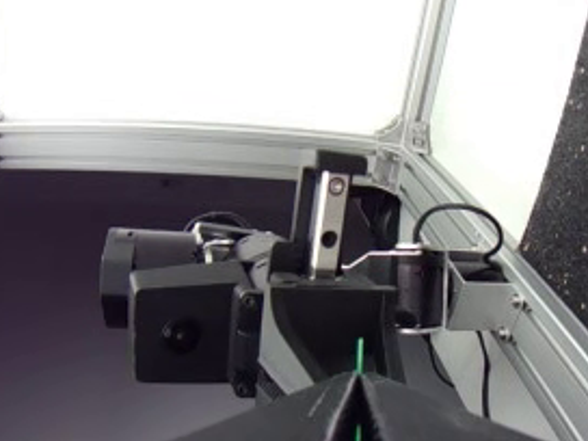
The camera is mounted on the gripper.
Point (524, 63) sits 0.493 m from the camera.
Of point (461, 359) and point (104, 33), the shallower in depth is point (461, 359).
Comparing how far point (321, 48) and point (532, 115) are from the camera, the farther is point (321, 48).
